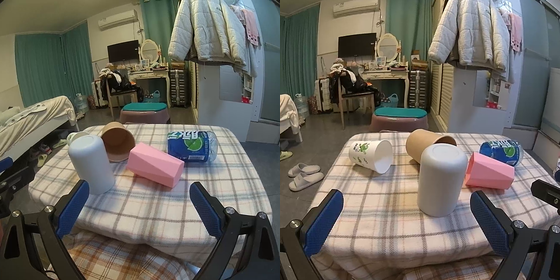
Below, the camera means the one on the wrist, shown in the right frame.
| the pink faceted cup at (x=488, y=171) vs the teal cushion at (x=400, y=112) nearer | pink faceted cup |
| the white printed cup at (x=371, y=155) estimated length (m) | 0.099 |
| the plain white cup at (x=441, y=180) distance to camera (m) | 0.198 |
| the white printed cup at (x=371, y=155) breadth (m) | 0.060 |
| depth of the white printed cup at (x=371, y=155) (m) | 0.294 |
